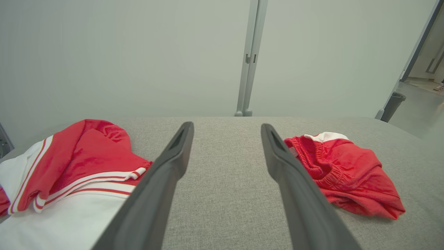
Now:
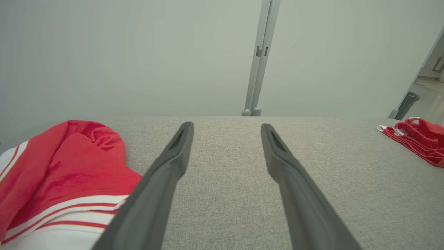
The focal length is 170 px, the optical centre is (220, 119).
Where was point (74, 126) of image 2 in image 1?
[90, 124]
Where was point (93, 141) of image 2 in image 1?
[105, 135]
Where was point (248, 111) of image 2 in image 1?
[240, 112]
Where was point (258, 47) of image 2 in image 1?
[247, 55]
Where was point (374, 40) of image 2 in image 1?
[355, 46]
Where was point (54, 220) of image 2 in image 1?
[81, 188]
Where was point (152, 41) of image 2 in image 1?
[151, 51]
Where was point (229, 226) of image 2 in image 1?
[209, 195]
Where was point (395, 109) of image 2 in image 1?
[381, 110]
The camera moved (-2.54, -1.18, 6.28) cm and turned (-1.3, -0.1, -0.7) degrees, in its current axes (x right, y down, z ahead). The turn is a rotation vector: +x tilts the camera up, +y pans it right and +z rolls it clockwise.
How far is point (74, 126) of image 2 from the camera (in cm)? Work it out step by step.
Same point in image 1: (90, 124)
Lens distortion: small
With the camera's turn undone = (90, 124) rotated by (1.3, 0.1, 0.7) degrees = (90, 119)
Disparity in x = 90 - 74 = 16 px
Pixels from centre = 90 - 220 = -130 px
Depth = (focal length × move right - pixels from centre × move ahead) / disparity = (170 × (-2.54) - (-130) × 6.28) / 16 = (-431.8 - (-816.4)) / 16 = 384.6 / 16 = 24.0 cm
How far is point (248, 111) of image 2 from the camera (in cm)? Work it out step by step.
Same point in image 1: (240, 112)
Lens distortion: small
With the camera's turn undone = (240, 112) rotated by (1.3, 0.1, 0.7) degrees = (240, 108)
Disparity in x = 240 - 248 = -8 px, too small to triangulate
Depth ≈ 71.7 cm
